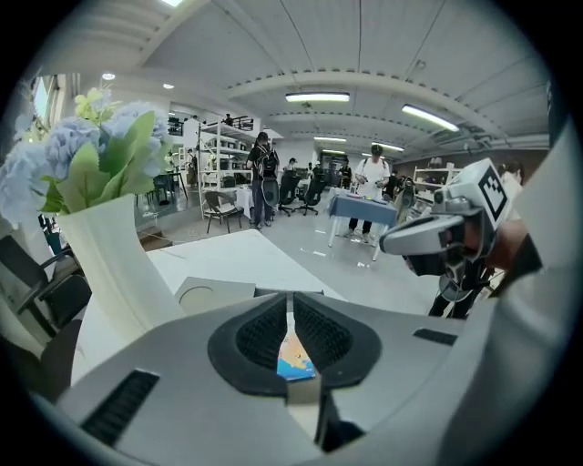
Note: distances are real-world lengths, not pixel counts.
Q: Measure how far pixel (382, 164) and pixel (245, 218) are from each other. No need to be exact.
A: about 2.8 meters
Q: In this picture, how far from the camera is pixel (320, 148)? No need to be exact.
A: about 4.8 meters
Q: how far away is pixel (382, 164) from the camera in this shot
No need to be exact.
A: about 1.9 meters
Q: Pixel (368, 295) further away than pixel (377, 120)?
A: no
